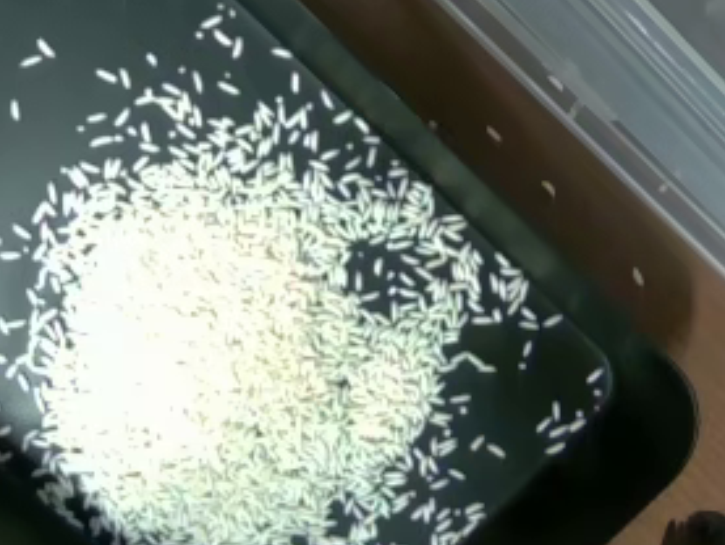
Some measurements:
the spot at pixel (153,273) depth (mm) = 270
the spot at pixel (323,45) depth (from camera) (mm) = 258
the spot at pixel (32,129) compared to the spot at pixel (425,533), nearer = spot at pixel (32,129)
